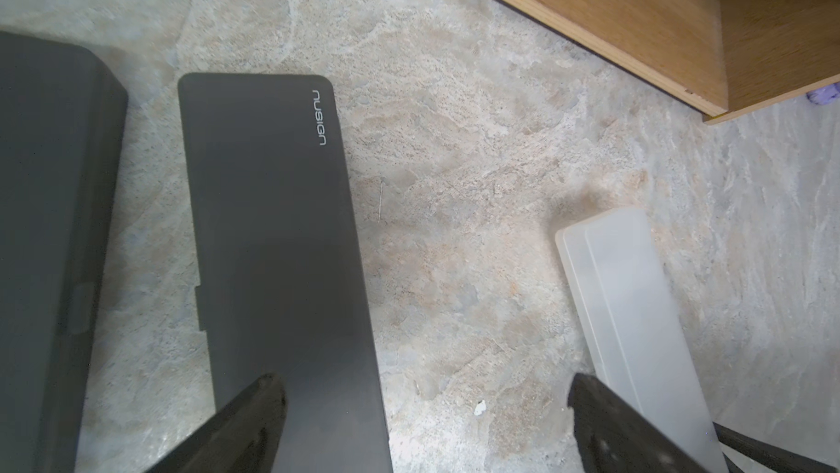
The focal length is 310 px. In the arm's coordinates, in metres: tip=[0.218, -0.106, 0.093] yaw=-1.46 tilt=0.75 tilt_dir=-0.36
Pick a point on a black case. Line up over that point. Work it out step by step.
Black case: pixel (280, 293)
Going straight down, the gripper lands at: (371, 331)
Error right in the picture ≈ -0.046 m
Error up in the picture ≈ 0.022 m
Picture right, in the arm's axes = (cos(yaw), sin(yaw)) = (cos(-1.46), sin(-1.46)) = (0.111, -0.994)
Picture up, in the arm's axes = (-sin(yaw), cos(yaw)) = (0.994, 0.111)
Move = error right × picture right + error up × picture up = -0.046 × (0.111, -0.994) + 0.022 × (0.994, 0.111) = (0.017, 0.048) m
Target = tip + move = (0.218, -0.106) + (0.017, 0.048) = (0.235, -0.058) m
Distance to move = √(0.017² + 0.048²) = 0.051 m
Lined up before moving (within 0.02 m)? 0.051 ≥ 0.02, so no
